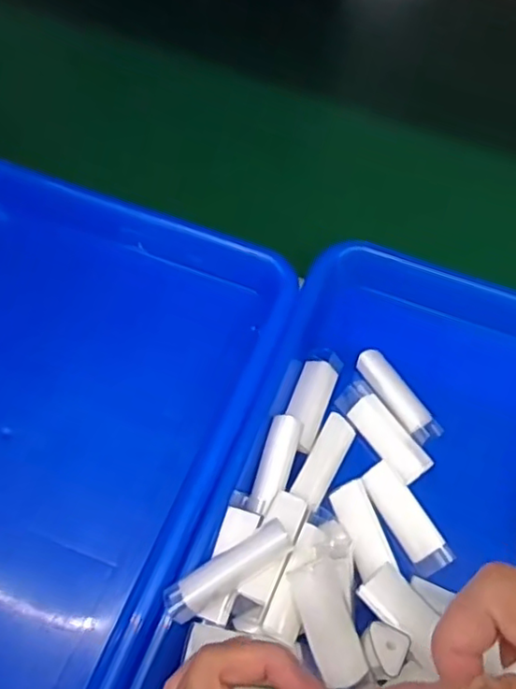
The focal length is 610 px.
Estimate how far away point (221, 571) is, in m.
0.283
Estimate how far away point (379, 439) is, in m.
0.356
